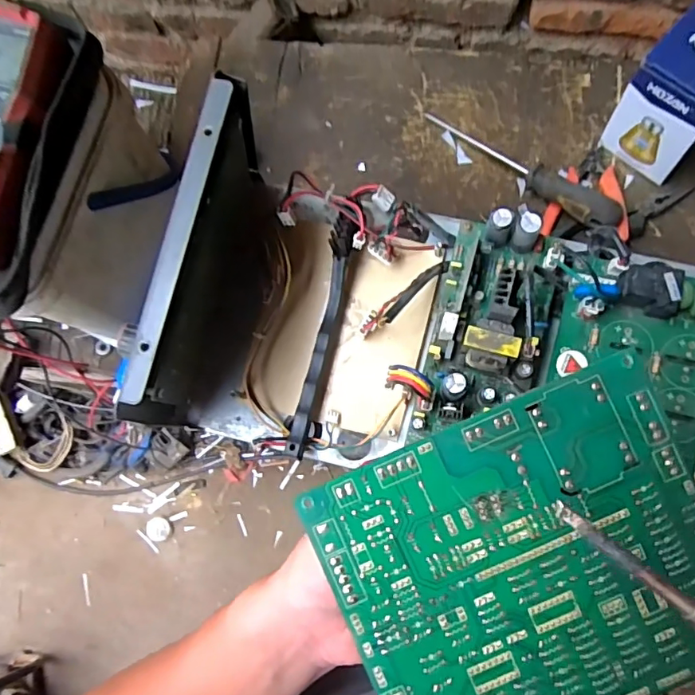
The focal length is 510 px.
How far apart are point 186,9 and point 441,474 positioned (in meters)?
0.846

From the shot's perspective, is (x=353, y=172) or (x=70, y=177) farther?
(x=353, y=172)

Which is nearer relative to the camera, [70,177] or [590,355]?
[590,355]

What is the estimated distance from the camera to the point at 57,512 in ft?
4.569

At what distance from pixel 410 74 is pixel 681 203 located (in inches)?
12.64

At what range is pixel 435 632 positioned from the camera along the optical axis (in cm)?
17.6

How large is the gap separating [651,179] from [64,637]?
1.595 metres

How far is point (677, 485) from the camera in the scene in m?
0.187

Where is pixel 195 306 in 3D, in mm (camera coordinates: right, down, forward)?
(-83, -20, 292)

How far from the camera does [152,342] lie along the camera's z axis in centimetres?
25.1

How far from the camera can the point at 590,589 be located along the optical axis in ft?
0.589

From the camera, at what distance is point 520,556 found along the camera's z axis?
182 millimetres

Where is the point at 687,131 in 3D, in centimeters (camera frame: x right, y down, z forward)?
(30.8, -19.0, 48.2)

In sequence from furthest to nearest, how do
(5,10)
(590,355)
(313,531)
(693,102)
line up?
(693,102) > (5,10) > (590,355) > (313,531)

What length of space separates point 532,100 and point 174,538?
125.2 centimetres

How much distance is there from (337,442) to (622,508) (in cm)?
20.2

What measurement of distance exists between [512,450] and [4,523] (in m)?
1.665

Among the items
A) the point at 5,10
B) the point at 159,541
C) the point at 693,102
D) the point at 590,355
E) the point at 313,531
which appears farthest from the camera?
the point at 159,541

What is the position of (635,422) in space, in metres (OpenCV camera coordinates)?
(0.111, 0.030, 0.191)

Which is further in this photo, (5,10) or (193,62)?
(193,62)

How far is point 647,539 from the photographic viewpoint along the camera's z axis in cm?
18.3

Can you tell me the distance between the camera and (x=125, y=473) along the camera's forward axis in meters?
1.361

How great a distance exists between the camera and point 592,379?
0.194 metres
